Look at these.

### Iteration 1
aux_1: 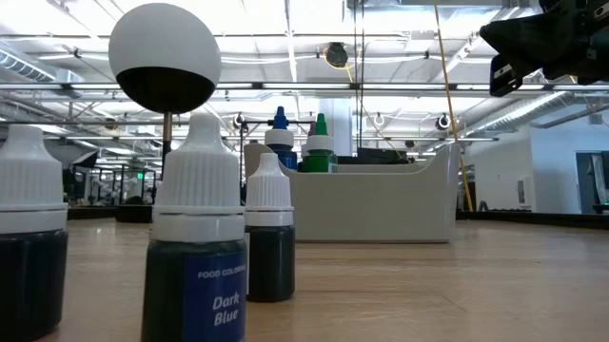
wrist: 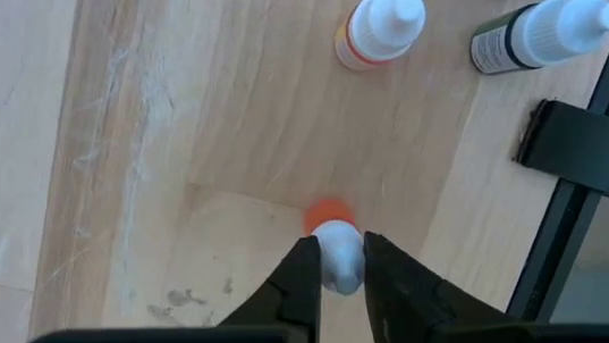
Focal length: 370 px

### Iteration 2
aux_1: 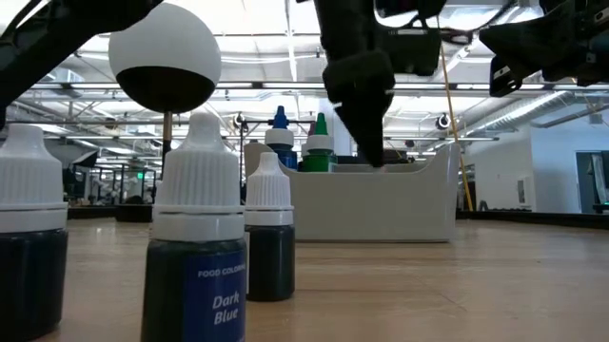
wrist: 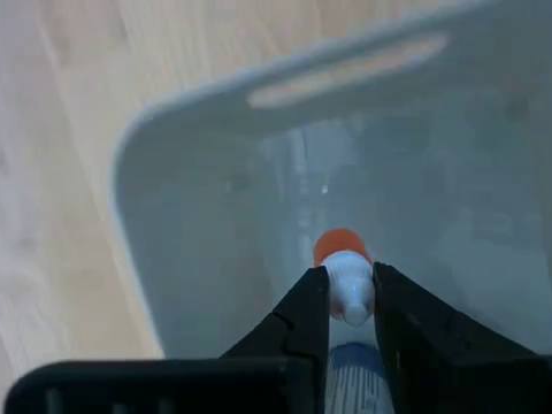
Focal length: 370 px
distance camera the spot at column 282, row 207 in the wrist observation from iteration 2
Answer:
180 mm
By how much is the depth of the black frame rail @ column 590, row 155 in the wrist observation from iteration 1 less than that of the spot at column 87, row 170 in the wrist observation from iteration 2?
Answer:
91 mm
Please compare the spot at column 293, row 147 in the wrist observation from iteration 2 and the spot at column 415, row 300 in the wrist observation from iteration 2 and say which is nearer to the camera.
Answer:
the spot at column 415, row 300 in the wrist observation from iteration 2
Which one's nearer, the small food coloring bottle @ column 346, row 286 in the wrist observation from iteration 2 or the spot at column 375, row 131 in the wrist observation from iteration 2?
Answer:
the small food coloring bottle @ column 346, row 286 in the wrist observation from iteration 2
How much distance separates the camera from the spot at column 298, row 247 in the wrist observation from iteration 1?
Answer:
97 mm
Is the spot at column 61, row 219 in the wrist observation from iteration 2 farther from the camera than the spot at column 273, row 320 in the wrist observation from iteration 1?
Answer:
yes
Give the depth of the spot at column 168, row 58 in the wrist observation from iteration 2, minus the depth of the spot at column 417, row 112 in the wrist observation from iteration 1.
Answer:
63 mm
